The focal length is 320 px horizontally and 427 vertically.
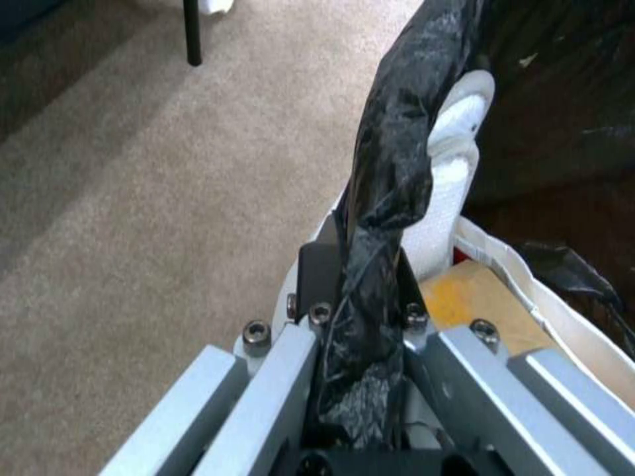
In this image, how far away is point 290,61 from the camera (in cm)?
66.3

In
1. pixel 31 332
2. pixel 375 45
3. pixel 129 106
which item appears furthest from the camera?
pixel 375 45

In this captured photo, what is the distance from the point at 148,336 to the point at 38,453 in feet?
0.402

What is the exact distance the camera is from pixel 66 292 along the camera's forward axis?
1.266ft

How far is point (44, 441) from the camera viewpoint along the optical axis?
324 mm

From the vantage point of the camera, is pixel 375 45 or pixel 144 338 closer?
pixel 144 338

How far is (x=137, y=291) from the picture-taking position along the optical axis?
405mm

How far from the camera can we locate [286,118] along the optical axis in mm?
592

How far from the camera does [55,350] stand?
358 mm

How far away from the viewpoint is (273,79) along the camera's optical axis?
63.0 centimetres

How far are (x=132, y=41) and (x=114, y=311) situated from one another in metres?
0.398

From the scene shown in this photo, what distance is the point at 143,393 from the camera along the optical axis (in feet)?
1.184

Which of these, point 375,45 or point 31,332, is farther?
point 375,45

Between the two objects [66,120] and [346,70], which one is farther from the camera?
[346,70]

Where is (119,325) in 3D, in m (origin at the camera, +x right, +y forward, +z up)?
(-0.232, 0.385, -0.080)

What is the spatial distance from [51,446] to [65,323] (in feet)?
0.324

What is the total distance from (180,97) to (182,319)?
1.001 feet

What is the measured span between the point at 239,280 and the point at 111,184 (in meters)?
0.211

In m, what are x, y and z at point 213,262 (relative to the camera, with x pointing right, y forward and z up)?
(-0.138, 0.444, -0.028)

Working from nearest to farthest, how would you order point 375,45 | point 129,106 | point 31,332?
point 31,332 < point 129,106 < point 375,45

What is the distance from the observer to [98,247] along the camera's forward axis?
41.7 cm

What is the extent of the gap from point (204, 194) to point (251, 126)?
136mm

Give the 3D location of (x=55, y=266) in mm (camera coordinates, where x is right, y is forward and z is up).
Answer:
(-317, 395, -29)
